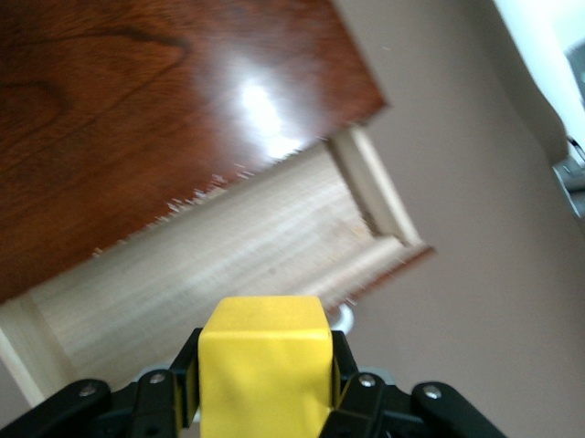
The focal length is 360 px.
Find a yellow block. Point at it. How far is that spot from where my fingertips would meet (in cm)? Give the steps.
Where the fingertips would meet: pixel (271, 349), depth ~ 16.4 cm
Yellow block: pixel (265, 346), depth ~ 13.1 cm
Ahead = object depth - fingertip depth = 13.1 - 16.4 = -3.3 cm
Right of the fingertips ~ 0.0 cm
Down from the fingertips ~ -1.3 cm
Straight-line distance = sqrt(ahead**2 + right**2 + down**2) = sqrt((-3.3)**2 + 0.0**2 + (-1.3)**2) = 3.5 cm
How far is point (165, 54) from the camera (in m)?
0.242
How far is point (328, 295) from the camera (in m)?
0.293
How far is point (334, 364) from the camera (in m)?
0.133
